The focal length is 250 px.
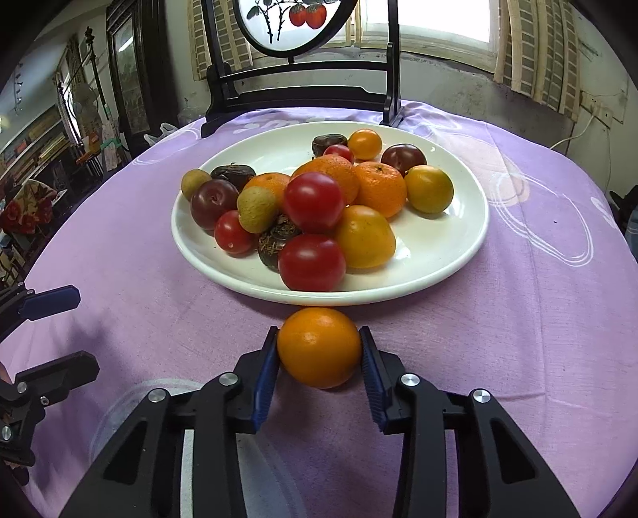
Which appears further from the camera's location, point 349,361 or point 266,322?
point 266,322

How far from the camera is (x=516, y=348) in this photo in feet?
0.358

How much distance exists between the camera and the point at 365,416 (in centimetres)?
10.3

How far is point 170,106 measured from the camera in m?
1.044

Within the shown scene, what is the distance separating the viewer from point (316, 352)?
94mm

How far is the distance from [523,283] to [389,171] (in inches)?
5.10

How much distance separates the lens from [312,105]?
0.345 m

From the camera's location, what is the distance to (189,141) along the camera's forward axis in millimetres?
373

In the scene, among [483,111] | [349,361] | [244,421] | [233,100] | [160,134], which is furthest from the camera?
[160,134]

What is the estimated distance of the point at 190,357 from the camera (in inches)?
4.94

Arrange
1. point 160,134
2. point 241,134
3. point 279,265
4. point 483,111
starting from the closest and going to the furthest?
point 279,265 < point 241,134 < point 483,111 < point 160,134

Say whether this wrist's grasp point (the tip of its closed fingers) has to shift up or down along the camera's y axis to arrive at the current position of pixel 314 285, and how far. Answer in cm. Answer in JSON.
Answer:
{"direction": "up", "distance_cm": 3.0}

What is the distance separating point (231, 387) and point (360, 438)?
0.067m

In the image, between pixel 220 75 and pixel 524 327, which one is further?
pixel 220 75

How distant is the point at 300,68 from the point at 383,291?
15.50 inches

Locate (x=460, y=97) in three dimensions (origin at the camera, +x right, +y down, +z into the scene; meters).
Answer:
(0.520, -0.646, 0.629)

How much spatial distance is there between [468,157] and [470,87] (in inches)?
28.62

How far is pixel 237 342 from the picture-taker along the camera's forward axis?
0.131m

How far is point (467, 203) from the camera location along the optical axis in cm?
16.2

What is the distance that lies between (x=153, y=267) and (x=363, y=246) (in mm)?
170

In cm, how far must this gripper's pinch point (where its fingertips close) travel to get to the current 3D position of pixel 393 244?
6.6

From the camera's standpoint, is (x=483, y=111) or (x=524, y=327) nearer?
(x=524, y=327)

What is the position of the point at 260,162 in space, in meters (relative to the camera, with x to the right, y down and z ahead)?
(-0.066, -0.120, 0.247)

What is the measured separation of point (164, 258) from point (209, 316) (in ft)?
0.270

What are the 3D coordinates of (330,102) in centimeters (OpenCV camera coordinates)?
(1.7, -27.3, 33.0)

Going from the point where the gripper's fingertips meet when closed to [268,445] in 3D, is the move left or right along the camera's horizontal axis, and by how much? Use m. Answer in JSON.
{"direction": "left", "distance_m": 0.026}

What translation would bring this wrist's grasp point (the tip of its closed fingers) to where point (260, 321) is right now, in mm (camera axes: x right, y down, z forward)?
(-36, -7, 9)
